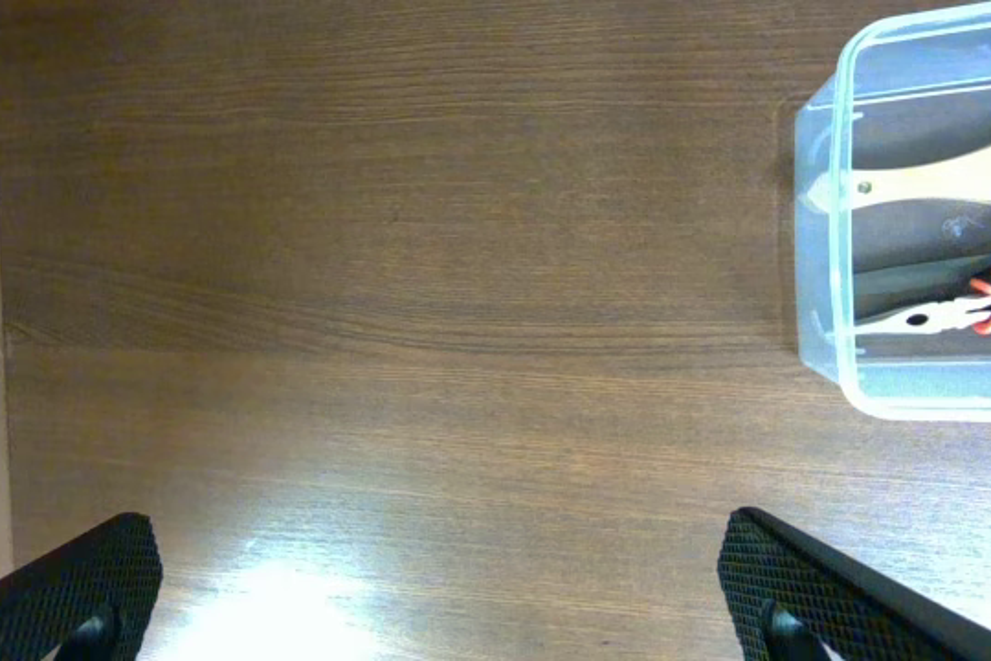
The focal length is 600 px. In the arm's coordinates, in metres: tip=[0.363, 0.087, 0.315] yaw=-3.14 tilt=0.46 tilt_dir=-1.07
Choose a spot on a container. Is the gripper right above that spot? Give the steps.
Container: pixel (922, 100)
Going straight down, the gripper lands at: (553, 360)
Error right in the picture ~ 0.213 m
Error up in the picture ~ 0.163 m
Picture right, in the arm's axes = (cos(yaw), sin(yaw)) = (cos(-3.14), sin(-3.14)) = (-1.000, -0.002)
Picture up, in the arm's axes = (-sin(yaw), cos(yaw)) = (0.002, -1.000)
Move = error right * picture right + error up * picture up = 0.213 * (-1.000, -0.002) + 0.163 * (0.002, -1.000) = (-0.213, -0.163) m
New position = tip + move = (0.363, 0.087) + (-0.213, -0.163) = (0.150, -0.076) m
Length of the move = sqrt((-0.213)**2 + (-0.163)**2) = 0.268 m
Lined up (within 0.02 m)? 0.268 >= 0.02, so no
